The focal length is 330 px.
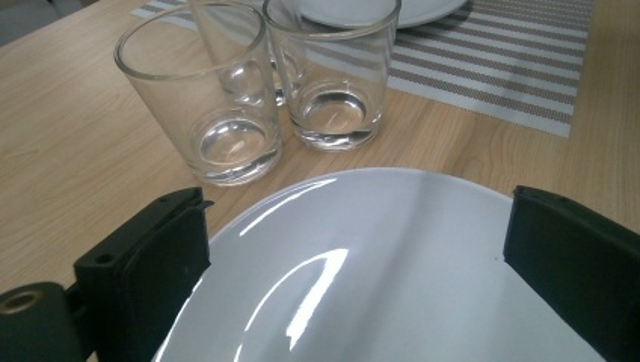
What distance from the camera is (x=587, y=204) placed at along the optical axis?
0.183 meters

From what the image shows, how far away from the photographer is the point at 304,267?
163 millimetres

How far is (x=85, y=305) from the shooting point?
0.199 ft

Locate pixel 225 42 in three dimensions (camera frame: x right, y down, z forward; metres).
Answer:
(-0.059, -0.085, 0.200)

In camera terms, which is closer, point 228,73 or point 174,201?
point 174,201

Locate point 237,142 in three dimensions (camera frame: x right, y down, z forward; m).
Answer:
(-0.046, -0.021, 0.183)

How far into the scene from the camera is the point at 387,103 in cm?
24.7

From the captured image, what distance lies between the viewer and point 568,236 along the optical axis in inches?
2.96

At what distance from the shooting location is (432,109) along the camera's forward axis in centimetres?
24.0

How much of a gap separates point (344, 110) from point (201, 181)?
4.00 inches

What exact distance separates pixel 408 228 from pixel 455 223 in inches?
0.90

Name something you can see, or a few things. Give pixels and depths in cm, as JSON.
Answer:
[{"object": "white plate", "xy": [391, 264], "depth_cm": 16.1}]

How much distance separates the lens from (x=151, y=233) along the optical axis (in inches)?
2.73

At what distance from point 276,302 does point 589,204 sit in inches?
7.10

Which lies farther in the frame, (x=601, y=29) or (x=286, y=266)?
(x=601, y=29)

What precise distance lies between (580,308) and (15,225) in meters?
0.275

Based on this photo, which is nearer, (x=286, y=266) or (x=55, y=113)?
(x=286, y=266)

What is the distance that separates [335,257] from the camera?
16.6 cm
